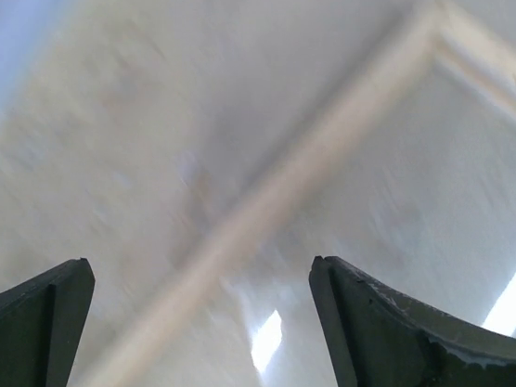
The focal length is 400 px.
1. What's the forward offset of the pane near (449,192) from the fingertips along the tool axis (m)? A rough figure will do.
0.07 m more.
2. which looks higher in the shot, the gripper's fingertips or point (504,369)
In the shot, the gripper's fingertips appear higher than point (504,369).
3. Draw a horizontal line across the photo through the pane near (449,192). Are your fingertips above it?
No.
